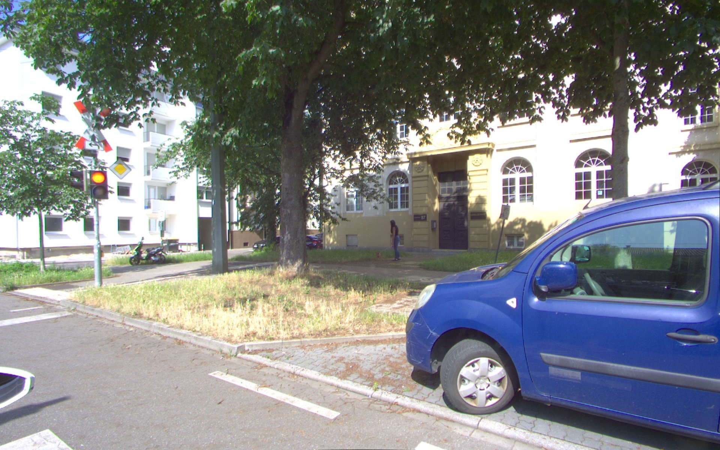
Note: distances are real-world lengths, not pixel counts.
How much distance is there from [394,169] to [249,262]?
420 inches

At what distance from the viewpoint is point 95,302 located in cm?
727

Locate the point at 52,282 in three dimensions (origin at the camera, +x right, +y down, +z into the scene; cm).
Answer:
(-923, 145, 1104)

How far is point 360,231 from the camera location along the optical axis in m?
23.4

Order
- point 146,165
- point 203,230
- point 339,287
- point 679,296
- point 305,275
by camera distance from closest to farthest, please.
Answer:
point 679,296
point 339,287
point 305,275
point 146,165
point 203,230

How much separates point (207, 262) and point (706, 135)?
2602 centimetres

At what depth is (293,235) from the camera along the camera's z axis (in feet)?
32.3

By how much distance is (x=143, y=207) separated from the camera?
3190 centimetres

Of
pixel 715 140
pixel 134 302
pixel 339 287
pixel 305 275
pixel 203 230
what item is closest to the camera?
pixel 134 302

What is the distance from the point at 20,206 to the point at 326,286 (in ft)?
35.9

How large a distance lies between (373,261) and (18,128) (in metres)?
13.2

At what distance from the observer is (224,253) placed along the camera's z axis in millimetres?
11932

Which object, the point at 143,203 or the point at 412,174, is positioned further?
the point at 143,203

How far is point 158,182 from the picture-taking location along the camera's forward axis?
3323 centimetres

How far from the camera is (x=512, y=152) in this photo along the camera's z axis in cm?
1845

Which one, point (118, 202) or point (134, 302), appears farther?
point (118, 202)

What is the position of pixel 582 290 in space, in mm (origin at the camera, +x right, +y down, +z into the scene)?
(1602, 406, 2652)

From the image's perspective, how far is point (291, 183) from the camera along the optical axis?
986 centimetres

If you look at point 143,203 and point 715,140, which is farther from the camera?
point 143,203

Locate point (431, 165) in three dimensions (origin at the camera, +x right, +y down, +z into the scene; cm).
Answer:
(396, -357, 2061)

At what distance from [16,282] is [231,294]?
7.54m

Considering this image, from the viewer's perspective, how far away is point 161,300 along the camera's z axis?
721 cm

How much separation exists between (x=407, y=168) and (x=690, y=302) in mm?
18992
